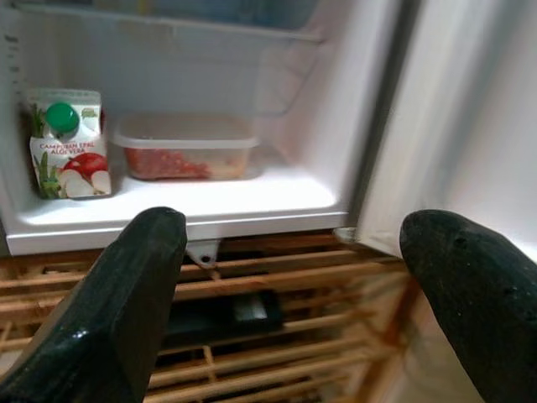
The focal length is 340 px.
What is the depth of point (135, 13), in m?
0.359
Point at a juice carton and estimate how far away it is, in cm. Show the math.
Position in the image: (65, 145)
Edges: (61, 88), (73, 198)
Size in pixels = √((73 - 61)² + (198 - 88)²) = 111 px
Actual size ≈ 11.1 cm
Depth = focal length × actual size / size in pixels = 340 × 11.1 / 111 = 34.0 cm
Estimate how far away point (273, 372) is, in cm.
48.7
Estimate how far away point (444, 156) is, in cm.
27.9
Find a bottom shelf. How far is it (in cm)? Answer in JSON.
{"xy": [210, 206], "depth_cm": 39.1}
